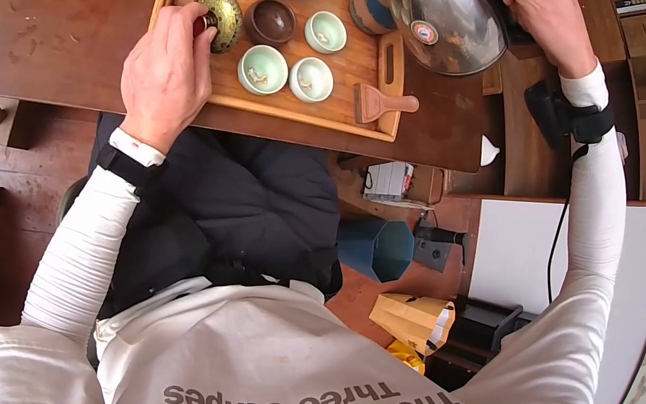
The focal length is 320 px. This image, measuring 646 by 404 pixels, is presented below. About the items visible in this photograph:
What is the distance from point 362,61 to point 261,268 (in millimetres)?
350

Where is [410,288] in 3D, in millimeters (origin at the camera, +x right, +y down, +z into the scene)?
(464, 454, 1614)

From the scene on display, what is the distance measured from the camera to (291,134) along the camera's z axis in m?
0.41

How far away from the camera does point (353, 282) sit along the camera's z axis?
1.35 m

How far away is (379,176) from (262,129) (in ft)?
2.28

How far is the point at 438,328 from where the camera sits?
4.665ft

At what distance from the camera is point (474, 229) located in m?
1.90

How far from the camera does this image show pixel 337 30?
401 millimetres

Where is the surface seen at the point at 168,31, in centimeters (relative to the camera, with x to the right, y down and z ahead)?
(-12.6, -14.1, 21.9)

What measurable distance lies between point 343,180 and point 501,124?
1.01 meters

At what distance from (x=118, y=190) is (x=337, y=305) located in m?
1.18

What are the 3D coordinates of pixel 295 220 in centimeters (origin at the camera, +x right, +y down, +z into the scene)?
(-4.3, 2.9, 50.6)

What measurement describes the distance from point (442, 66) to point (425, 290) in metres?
1.54

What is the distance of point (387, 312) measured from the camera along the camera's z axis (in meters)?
1.42

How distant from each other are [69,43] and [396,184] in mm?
889

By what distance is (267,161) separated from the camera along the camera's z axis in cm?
55.6

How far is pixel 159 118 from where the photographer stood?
0.26m

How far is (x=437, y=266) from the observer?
1.70m
